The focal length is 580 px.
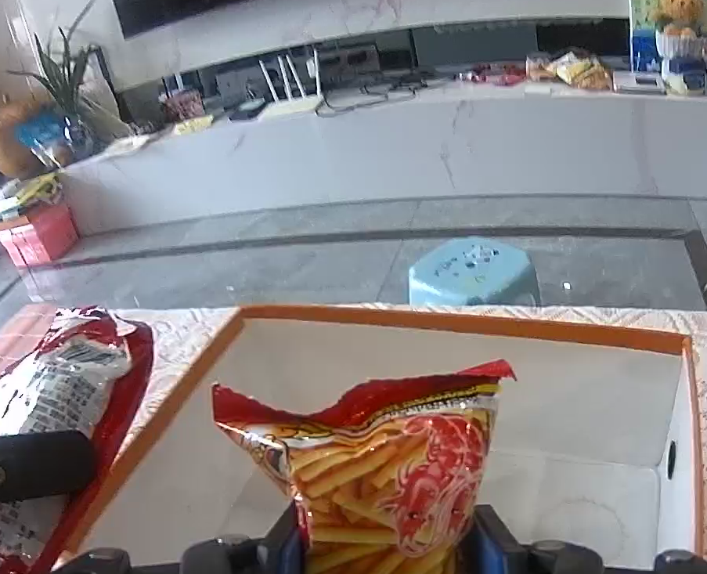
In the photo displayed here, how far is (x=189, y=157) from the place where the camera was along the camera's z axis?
1.885m

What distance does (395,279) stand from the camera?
56.13 inches

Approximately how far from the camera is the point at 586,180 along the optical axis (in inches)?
61.83

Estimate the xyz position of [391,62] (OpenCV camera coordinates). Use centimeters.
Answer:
(11.2, -74.4, 183.6)

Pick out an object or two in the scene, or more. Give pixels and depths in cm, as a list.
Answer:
- light blue stool (474,274): 108.1 cm
- red packet (59,415): 16.4 cm
- orange box (466,321): 34.6 cm

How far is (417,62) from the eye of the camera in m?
1.826

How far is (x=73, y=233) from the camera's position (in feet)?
7.117

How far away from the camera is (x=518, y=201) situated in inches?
64.22

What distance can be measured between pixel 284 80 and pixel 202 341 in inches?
58.11

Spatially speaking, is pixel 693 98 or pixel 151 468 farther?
pixel 693 98

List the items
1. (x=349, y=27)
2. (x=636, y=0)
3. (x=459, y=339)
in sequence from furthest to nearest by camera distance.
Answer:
(x=349, y=27), (x=636, y=0), (x=459, y=339)

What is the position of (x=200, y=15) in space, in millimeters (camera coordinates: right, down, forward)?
(-532, -956, 1843)

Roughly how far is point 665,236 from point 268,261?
1.069 m

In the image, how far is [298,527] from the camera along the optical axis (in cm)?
11.3

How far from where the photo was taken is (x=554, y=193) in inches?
63.73

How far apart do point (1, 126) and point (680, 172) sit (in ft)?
8.000

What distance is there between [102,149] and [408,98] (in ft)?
3.894

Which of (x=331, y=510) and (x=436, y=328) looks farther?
(x=436, y=328)
